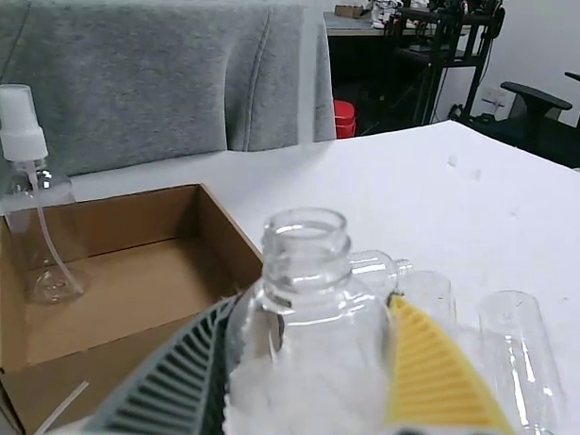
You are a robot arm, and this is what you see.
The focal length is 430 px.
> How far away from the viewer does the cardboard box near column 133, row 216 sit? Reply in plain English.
In this image, the depth of the cardboard box near column 133, row 216 is roughly 35.2 cm.
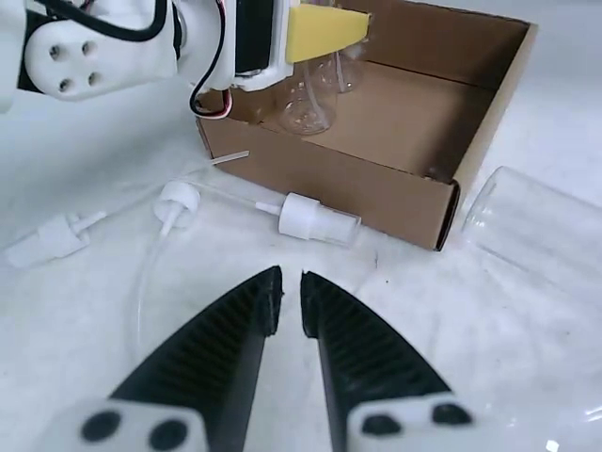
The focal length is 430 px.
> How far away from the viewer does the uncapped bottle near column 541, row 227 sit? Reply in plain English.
In this image, the depth of the uncapped bottle near column 541, row 227 is roughly 23.1 cm.
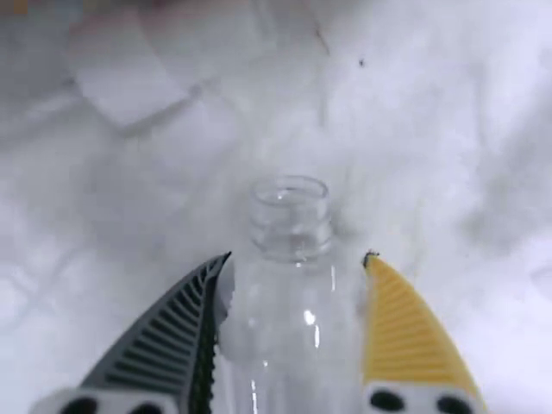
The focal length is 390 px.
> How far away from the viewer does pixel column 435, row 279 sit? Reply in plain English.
In this image, the depth of pixel column 435, row 279 is roughly 13.5 cm.
